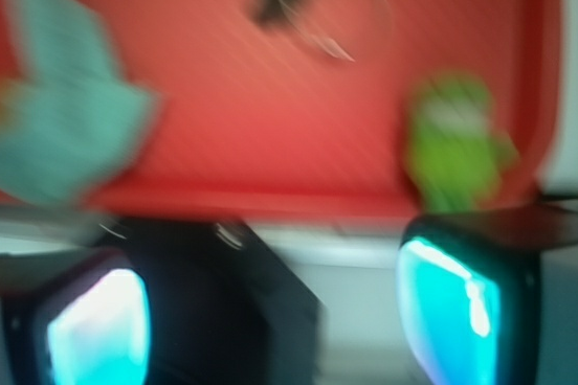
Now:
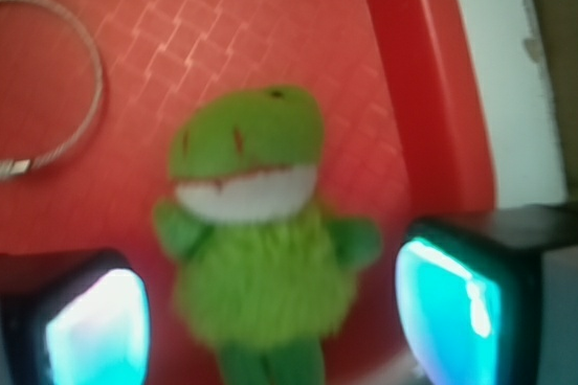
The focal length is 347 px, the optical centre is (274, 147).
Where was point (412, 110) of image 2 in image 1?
[512, 74]
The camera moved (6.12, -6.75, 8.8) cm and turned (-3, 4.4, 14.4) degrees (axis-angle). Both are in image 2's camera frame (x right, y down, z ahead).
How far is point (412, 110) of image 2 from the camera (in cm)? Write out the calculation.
Same point in image 1: (512, 74)
Lens distortion: too large to triangulate
Depth by eye ≈ 9.7 cm
